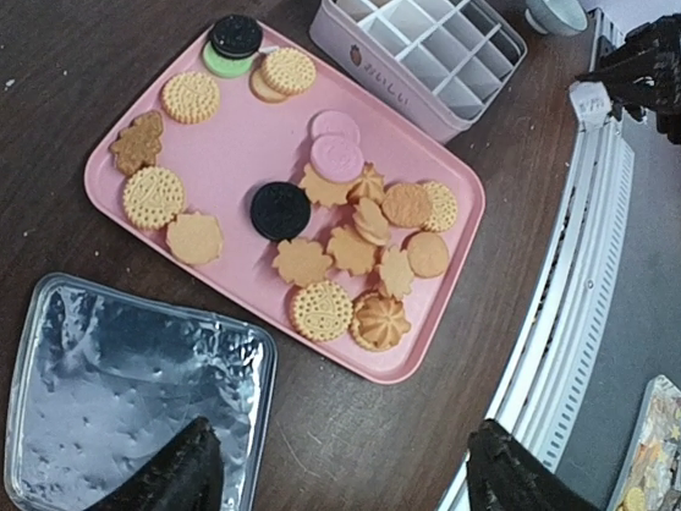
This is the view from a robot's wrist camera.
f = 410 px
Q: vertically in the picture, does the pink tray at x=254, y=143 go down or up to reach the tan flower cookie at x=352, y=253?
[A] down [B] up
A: A
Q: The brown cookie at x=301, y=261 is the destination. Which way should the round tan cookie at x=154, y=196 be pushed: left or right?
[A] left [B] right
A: B
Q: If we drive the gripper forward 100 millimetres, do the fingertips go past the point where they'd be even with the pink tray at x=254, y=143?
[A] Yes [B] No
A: B
